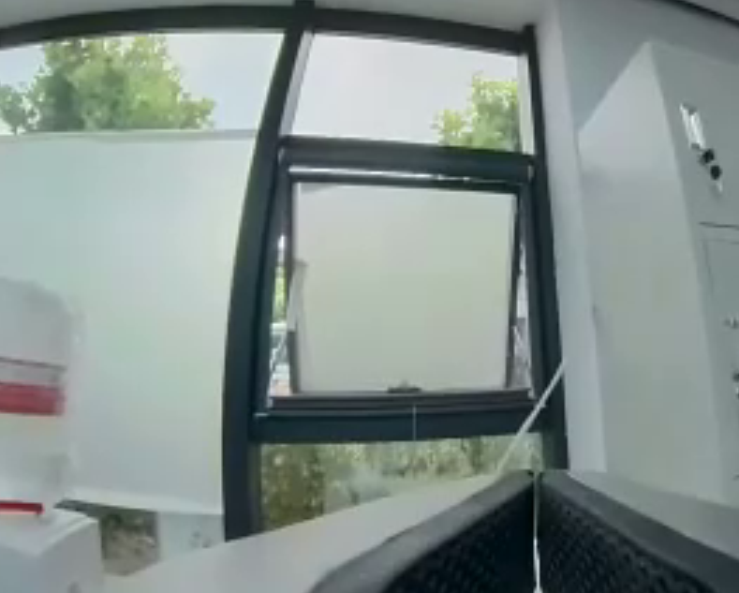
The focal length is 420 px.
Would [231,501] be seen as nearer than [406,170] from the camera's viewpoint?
Yes

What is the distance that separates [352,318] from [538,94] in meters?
1.051

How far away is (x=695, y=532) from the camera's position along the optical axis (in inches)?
2.11

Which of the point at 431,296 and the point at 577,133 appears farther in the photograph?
the point at 431,296

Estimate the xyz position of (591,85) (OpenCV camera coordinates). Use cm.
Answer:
(66.7, -68.6, 112.5)

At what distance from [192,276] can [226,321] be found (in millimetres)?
182

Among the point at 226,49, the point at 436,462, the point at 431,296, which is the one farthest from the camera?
the point at 226,49

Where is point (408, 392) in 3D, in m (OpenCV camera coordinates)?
(0.110, 0.289, 1.293)

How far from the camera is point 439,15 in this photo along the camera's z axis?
59.51 inches

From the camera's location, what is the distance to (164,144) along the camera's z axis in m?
1.482

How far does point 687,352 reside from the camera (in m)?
0.581

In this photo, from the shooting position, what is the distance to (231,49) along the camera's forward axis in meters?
1.564

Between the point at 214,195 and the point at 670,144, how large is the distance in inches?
52.00

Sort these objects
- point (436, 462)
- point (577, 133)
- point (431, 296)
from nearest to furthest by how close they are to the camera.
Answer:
point (577, 133)
point (436, 462)
point (431, 296)

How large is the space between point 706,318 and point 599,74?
3.308 ft

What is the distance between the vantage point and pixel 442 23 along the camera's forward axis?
5.035ft

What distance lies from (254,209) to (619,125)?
1.045m

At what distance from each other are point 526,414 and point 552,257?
1.652 ft

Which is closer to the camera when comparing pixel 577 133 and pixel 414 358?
pixel 577 133

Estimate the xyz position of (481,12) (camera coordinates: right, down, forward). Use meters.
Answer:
(0.377, -1.141, 1.460)

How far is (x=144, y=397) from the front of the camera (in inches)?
51.37

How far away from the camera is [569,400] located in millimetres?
1122

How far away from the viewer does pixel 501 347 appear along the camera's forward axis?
1.365m
